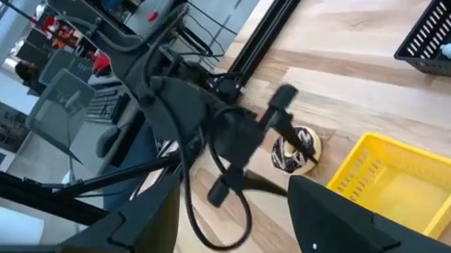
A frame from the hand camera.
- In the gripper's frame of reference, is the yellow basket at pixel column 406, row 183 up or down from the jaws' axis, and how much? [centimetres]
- 12.1 cm down
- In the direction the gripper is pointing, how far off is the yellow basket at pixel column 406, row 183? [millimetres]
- about 214 mm
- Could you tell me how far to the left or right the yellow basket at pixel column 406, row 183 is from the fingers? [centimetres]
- 22.5 cm to the right
